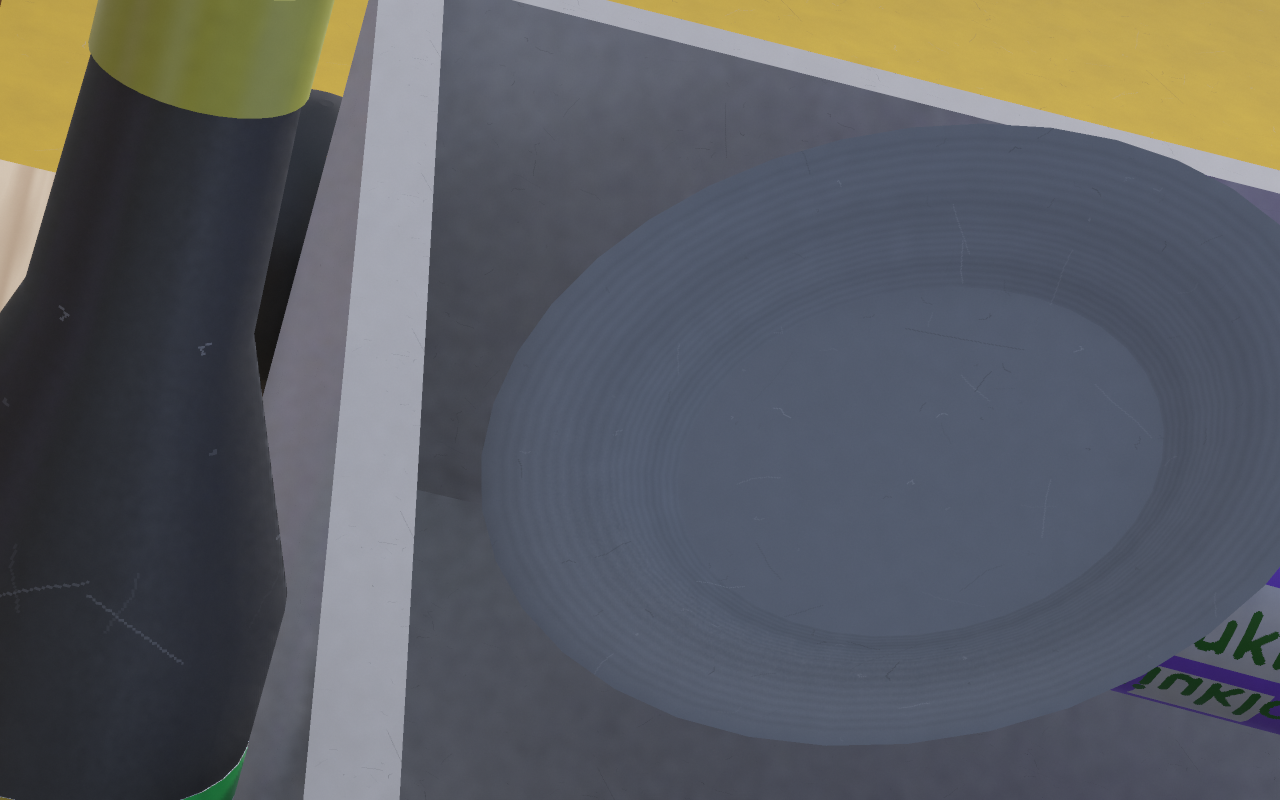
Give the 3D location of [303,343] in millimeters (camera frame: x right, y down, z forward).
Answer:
(-66, -11, 825)

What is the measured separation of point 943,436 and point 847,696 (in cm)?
7.3

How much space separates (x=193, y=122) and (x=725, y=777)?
0.34 metres

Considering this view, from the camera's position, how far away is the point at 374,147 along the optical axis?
30.86 inches

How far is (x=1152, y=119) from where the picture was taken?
384.1cm

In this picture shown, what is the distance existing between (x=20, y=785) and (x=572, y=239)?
345 millimetres

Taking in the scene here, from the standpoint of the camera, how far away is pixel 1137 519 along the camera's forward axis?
759mm

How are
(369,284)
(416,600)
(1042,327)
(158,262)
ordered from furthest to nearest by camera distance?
(416,600) > (1042,327) > (369,284) > (158,262)

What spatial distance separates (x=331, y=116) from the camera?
928 millimetres

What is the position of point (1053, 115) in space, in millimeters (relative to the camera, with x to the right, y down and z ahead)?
(89, -61, 898)

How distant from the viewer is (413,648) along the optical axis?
2.823 ft

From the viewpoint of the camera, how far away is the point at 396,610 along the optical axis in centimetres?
63.3

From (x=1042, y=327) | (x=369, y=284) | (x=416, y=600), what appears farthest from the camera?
(x=416, y=600)

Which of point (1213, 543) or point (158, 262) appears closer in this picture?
point (158, 262)

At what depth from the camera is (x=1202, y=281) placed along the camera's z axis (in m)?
0.79

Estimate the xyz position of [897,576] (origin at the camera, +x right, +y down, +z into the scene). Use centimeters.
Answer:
(4.7, 3.2, 76.0)

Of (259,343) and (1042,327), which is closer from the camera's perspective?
(1042,327)

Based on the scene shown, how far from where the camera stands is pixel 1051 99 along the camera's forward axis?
150.16 inches

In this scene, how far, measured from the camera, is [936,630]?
2.456 feet

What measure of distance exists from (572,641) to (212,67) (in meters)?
0.23

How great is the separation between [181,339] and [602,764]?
0.30 metres

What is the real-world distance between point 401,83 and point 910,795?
183mm

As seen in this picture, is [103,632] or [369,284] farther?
[369,284]
